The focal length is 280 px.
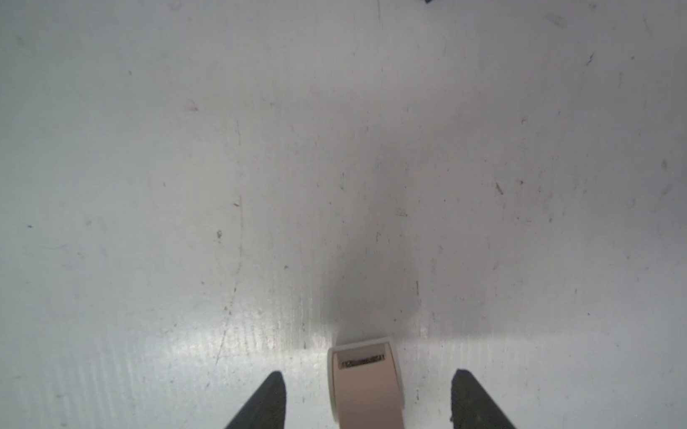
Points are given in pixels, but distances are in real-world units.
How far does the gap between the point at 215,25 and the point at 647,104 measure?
0.173 meters

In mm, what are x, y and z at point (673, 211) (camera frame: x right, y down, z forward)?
(144, -1, 115)

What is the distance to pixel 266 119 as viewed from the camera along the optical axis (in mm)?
110

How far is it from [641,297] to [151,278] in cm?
21.2

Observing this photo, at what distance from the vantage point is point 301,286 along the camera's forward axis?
11.6 cm

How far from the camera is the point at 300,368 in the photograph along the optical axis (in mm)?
120

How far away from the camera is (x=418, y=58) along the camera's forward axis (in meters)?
0.108

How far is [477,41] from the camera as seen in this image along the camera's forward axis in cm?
10.8

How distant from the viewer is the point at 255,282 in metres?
0.116

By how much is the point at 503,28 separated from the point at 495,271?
0.296 ft

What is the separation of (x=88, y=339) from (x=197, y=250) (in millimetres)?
57

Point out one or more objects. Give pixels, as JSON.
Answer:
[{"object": "pink stapler", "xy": [366, 397]}]

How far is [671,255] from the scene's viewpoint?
4.60 inches

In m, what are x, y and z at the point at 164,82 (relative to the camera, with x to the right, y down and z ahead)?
(-0.065, -0.045, 0.108)

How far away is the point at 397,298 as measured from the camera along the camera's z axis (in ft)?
0.385
